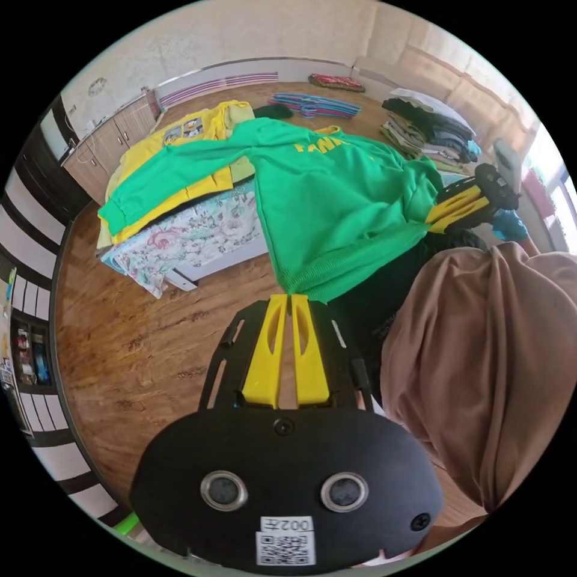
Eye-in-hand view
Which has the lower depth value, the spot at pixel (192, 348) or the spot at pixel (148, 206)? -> spot at pixel (148, 206)
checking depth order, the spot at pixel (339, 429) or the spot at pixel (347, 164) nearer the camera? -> spot at pixel (339, 429)
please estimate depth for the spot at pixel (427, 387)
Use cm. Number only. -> 13.4
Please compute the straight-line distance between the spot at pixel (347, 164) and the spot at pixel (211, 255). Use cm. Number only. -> 52.2
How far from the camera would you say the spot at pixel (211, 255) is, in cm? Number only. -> 56.0
